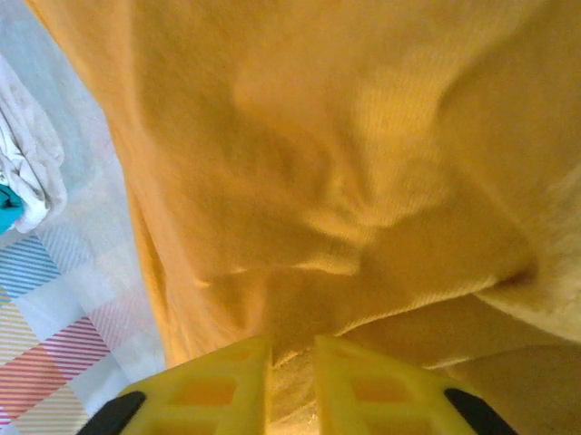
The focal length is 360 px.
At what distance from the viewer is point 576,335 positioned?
0.260 ft

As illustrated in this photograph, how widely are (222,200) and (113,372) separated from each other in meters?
0.718

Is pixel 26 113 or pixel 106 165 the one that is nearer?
pixel 106 165

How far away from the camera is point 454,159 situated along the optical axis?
0.084 m

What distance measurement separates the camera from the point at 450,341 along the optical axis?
0.094 metres

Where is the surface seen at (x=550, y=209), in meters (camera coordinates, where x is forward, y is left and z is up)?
(0.075, -0.056, 0.002)

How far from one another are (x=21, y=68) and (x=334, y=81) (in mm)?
243

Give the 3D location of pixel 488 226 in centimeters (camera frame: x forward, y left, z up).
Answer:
(8.5, -4.8, -0.2)

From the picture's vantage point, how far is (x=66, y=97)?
7.85 inches

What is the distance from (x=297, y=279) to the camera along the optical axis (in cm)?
10.7

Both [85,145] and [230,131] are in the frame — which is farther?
[85,145]

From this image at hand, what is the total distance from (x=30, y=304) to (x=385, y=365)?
723 mm

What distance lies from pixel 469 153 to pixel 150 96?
9.0 cm

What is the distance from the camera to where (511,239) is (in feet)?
0.271

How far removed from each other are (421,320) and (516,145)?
1.98 inches

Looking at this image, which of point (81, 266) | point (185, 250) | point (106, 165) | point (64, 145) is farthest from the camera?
point (81, 266)

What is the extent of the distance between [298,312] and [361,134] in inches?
2.14

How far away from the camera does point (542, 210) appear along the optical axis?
0.250 feet

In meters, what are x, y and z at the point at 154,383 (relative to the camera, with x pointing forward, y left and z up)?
(0.075, 0.028, -0.035)

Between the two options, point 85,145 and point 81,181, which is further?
point 81,181

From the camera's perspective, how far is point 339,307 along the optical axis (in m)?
0.103

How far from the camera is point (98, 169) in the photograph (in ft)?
0.720

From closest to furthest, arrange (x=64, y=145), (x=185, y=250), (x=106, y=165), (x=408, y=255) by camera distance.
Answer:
(x=408, y=255) → (x=185, y=250) → (x=106, y=165) → (x=64, y=145)
